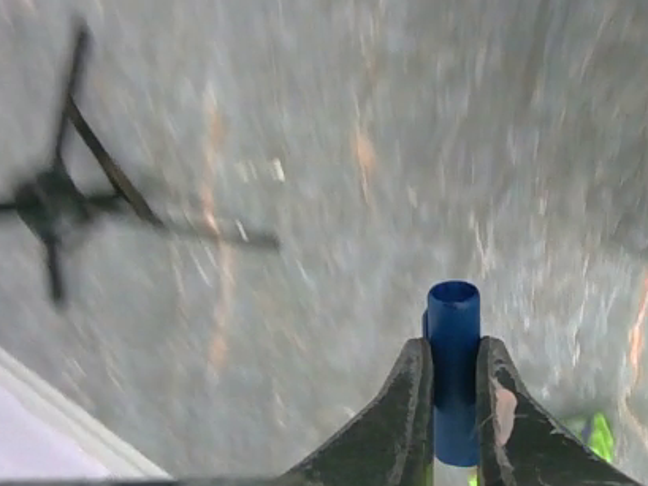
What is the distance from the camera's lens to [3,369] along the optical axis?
0.568m

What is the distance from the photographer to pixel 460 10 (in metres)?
0.347

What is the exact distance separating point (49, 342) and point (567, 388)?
36.9 cm

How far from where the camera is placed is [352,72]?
382mm

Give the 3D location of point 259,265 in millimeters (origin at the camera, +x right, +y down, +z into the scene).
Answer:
(-37, 14, 432)

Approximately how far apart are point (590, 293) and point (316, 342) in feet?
0.550

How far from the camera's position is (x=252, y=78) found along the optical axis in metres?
0.415

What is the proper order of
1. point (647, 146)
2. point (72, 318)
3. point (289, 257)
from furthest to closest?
point (72, 318)
point (289, 257)
point (647, 146)

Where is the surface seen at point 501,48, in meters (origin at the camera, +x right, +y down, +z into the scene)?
(0.090, -0.099, 0.339)

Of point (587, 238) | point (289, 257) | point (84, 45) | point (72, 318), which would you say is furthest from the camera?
point (72, 318)

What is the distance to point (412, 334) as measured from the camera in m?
0.387

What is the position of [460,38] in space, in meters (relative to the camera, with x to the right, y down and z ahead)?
(0.071, -0.105, 0.349)

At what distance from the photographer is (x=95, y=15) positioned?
0.465 metres

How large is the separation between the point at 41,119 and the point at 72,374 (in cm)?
17.7

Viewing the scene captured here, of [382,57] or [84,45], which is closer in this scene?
[382,57]

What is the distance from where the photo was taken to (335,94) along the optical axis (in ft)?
1.279

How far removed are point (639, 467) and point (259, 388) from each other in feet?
0.770

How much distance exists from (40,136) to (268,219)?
18.2 cm

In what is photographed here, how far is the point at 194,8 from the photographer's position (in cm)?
42.8

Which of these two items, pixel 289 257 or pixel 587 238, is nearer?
pixel 587 238

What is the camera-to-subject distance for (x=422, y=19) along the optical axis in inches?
14.10

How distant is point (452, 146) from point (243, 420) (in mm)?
225

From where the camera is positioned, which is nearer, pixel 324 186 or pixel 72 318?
pixel 324 186
